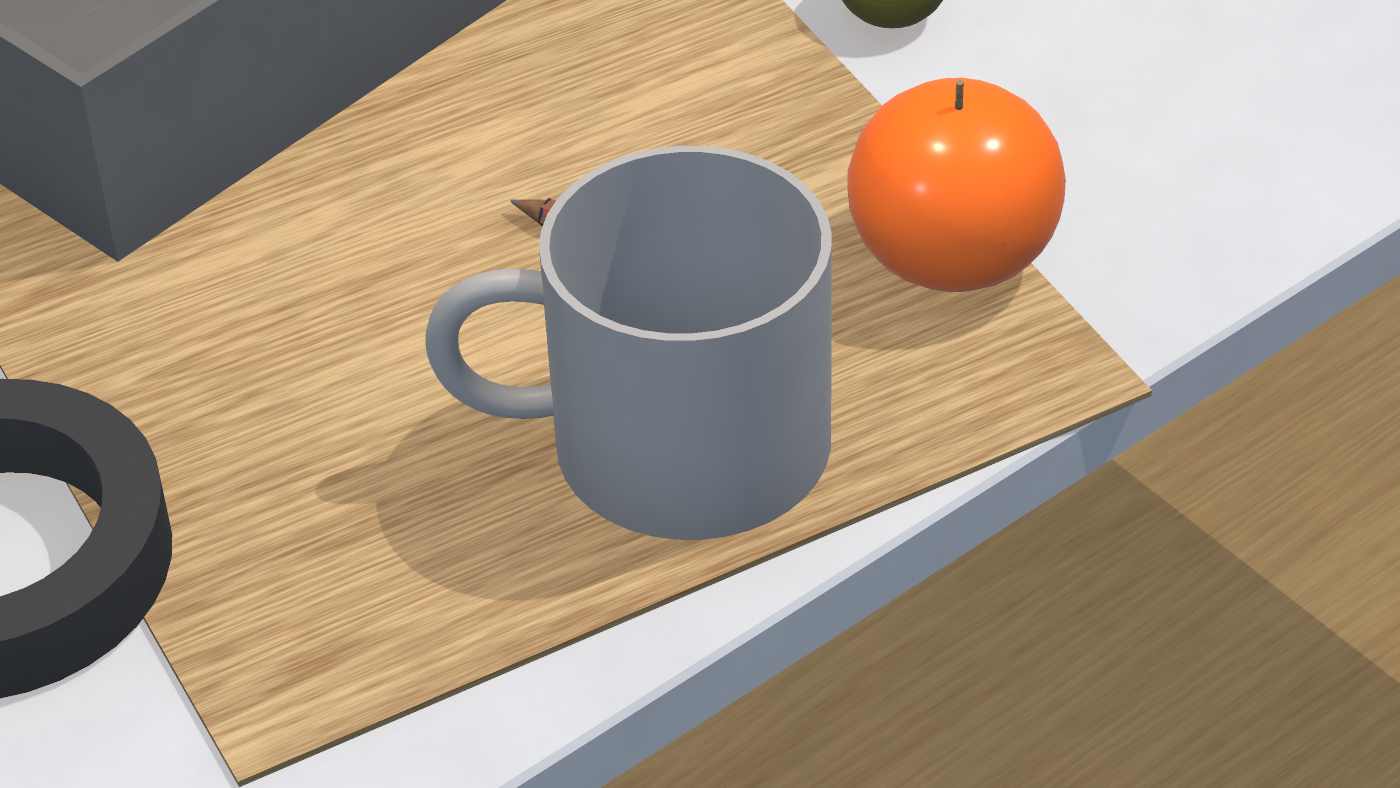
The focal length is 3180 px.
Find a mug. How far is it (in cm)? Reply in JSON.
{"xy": [672, 396], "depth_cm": 92.1}
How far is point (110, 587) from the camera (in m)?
0.925
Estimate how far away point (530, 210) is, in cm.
106.4
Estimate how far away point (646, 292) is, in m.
1.002
